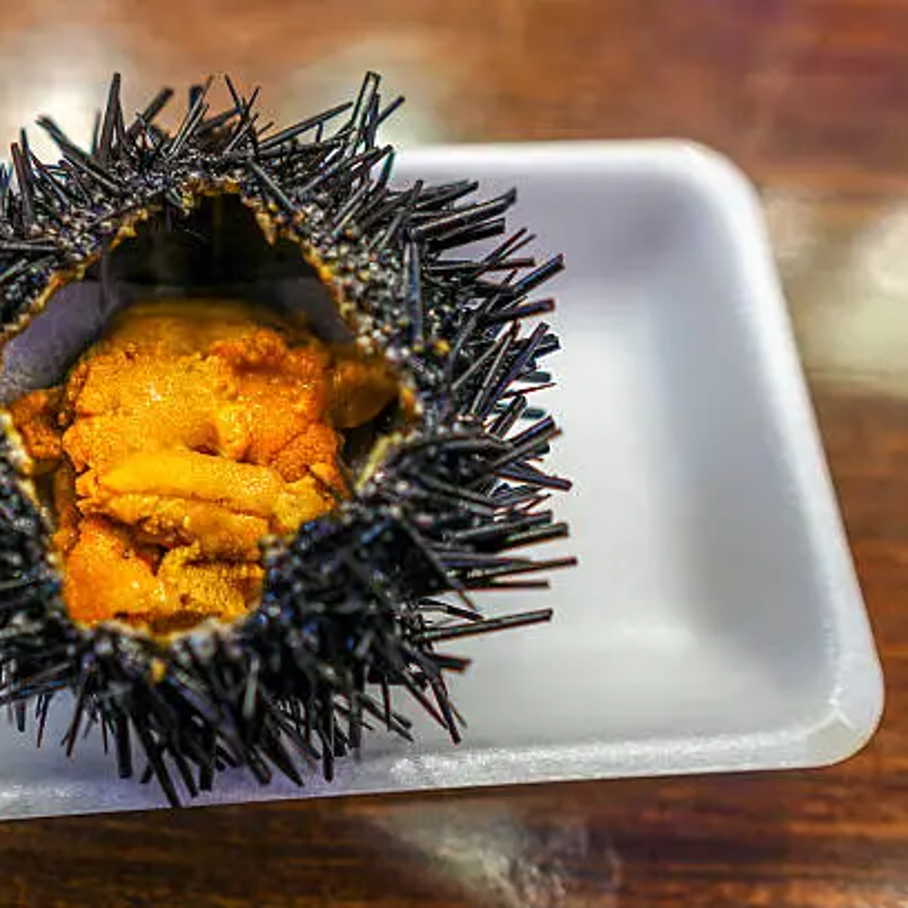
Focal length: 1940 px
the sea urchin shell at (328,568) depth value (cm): 25.2
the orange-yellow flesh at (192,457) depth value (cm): 28.4
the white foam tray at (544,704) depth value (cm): 31.7
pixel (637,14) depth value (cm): 37.6
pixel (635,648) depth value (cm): 32.9
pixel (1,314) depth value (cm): 26.3
